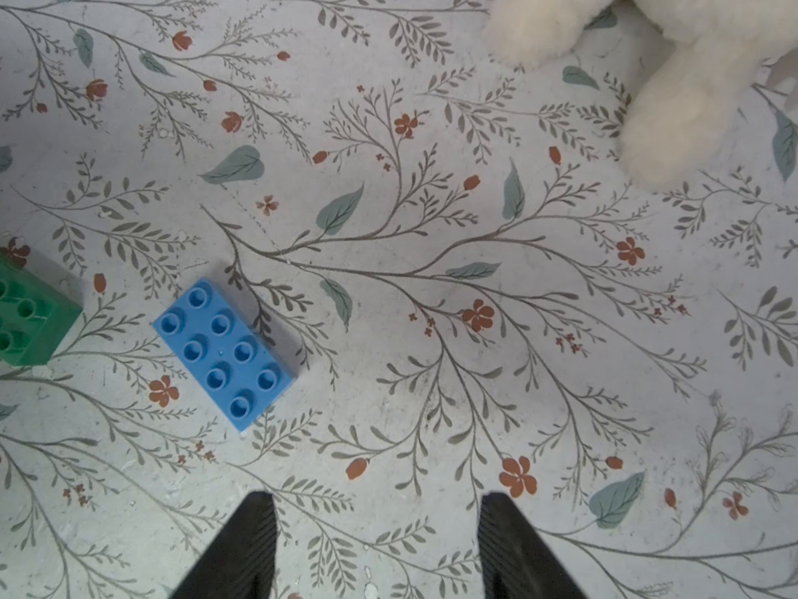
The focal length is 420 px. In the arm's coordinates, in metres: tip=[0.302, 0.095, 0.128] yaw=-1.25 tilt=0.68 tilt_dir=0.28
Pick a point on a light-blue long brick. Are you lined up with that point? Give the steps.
Light-blue long brick: pixel (228, 353)
Spot straight below the gripper: (371, 440)
Offset right in the image: about -0.067 m
Offset up in the image: about 0.039 m
Image right, in the arm's axes = (cos(yaw), sin(yaw)) = (cos(-1.25), sin(-1.25)) = (0.315, -0.949)
Image up, in the arm's axes = (-sin(yaw), cos(yaw)) = (0.949, 0.315)
Move = offset right * image right + offset up * image up = -0.067 * (0.315, -0.949) + 0.039 * (0.949, 0.315) = (0.016, 0.076) m
New position = tip + move = (0.302, 0.095) + (0.016, 0.076) = (0.318, 0.171) m
Length of the move = sqrt(0.016^2 + 0.076^2) = 0.078 m
Lined up (within 0.02 m)? 0.078 >= 0.02, so no
